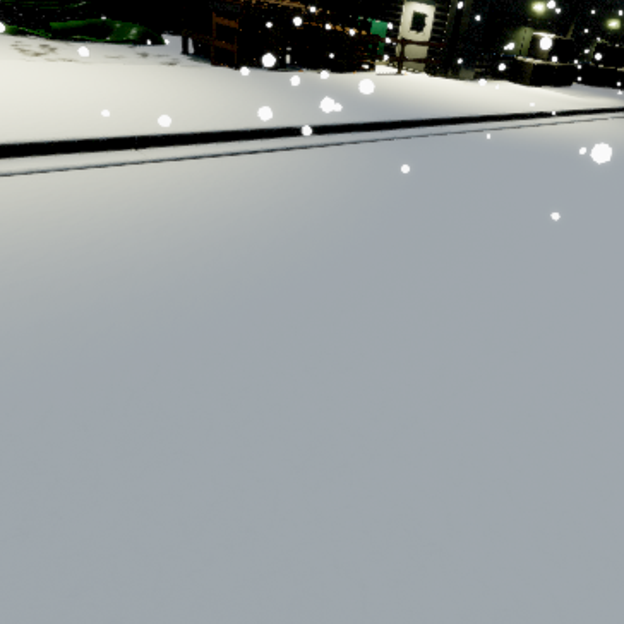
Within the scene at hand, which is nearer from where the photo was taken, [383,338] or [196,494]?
[196,494]

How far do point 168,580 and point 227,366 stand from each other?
1.50 meters

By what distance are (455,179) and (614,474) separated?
237 inches

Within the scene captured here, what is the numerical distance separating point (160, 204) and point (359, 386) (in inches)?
138

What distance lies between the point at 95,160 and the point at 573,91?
798 inches

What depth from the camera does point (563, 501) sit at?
10.3ft

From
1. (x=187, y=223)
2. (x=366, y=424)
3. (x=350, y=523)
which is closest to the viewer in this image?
(x=350, y=523)

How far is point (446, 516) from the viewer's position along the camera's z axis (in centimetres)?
300

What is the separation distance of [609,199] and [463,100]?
23.2 ft

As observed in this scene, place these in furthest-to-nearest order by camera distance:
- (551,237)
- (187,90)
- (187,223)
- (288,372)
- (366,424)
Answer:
(187,90)
(551,237)
(187,223)
(288,372)
(366,424)

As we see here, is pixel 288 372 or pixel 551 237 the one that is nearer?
pixel 288 372

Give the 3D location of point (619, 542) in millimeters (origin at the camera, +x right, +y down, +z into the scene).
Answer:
(1654, 1221, 2927)

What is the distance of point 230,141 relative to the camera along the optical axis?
8.43 meters

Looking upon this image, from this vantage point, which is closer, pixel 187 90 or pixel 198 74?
pixel 187 90

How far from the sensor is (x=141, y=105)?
8.97 m

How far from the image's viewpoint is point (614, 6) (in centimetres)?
2358

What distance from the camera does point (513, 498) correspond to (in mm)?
3127

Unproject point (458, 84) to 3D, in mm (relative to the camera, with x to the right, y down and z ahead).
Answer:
(4901, -7607, 17099)

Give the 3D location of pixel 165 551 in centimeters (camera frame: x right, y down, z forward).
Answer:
(-64, 106, 276)

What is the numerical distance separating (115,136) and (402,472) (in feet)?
19.8

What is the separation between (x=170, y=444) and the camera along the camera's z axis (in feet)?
10.8

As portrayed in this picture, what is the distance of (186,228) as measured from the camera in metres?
5.72

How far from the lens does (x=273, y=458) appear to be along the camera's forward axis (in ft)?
10.7
